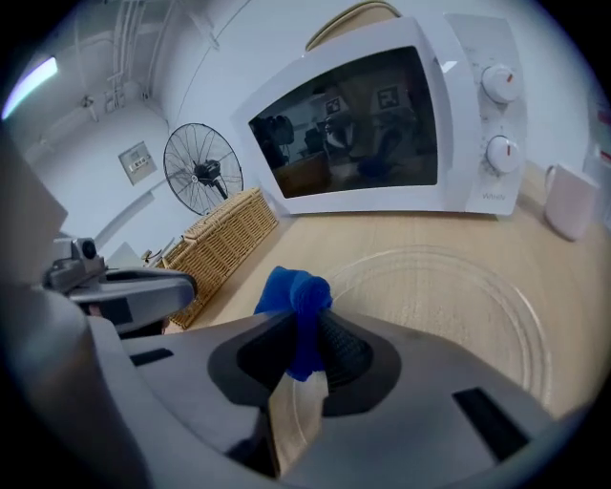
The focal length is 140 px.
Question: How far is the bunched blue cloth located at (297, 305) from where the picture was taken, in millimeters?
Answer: 98 millimeters

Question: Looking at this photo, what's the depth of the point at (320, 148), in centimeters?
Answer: 19.6 centimeters

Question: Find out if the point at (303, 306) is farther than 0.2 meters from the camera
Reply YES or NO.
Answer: NO

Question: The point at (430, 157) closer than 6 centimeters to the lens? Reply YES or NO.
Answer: NO

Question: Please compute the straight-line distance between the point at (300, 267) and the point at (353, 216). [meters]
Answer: 0.136 meters

